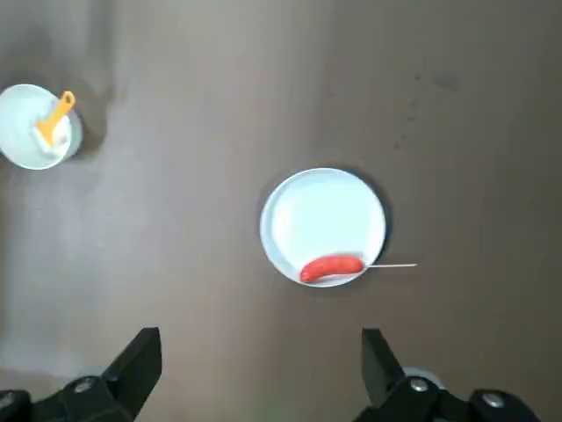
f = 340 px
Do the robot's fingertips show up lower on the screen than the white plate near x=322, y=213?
Yep
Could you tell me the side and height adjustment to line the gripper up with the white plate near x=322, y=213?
6.9 cm to the right, then 1.1 cm up
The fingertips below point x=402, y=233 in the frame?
Yep
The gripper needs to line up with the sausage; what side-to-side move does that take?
8.6 cm to the right
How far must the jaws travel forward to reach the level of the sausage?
34.9 cm
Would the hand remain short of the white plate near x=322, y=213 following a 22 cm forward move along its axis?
Yep
